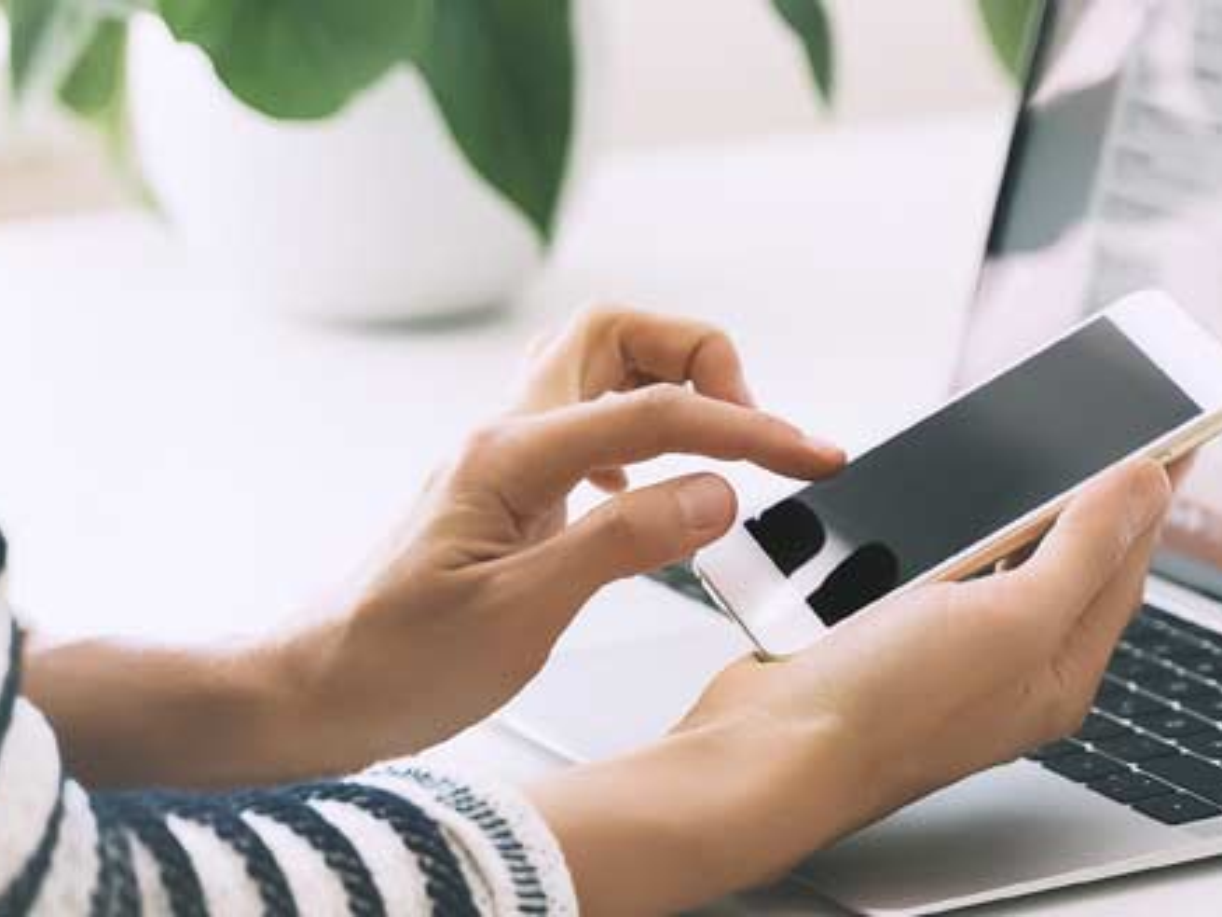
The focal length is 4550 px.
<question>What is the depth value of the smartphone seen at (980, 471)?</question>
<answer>Roughly 108.8 cm from the viewpoint.</answer>
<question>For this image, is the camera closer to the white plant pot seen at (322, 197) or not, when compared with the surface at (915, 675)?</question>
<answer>No</answer>
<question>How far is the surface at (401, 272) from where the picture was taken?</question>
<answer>I'd say 149.7 cm.</answer>
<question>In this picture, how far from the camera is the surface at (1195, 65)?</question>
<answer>I'd say 123.6 cm.</answer>
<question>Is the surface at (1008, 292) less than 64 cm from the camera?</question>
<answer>No</answer>
